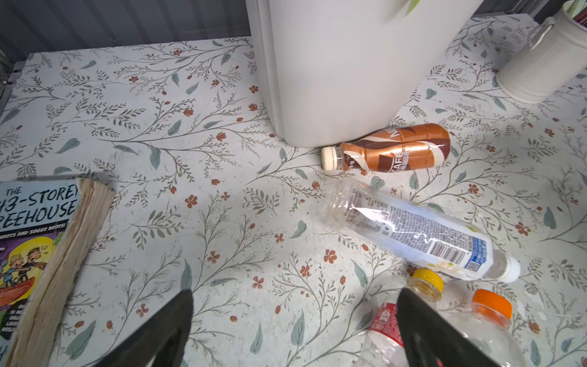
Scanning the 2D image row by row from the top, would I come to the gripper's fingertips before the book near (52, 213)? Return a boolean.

False.

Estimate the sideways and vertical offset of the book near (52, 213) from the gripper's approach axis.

To center the book near (52, 213) on the tool axis, the gripper moves 277 mm to the left and 47 mm down.

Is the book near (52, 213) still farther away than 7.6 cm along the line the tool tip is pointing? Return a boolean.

True

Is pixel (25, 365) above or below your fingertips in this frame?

In the frame, pixel (25, 365) is below the fingertips.

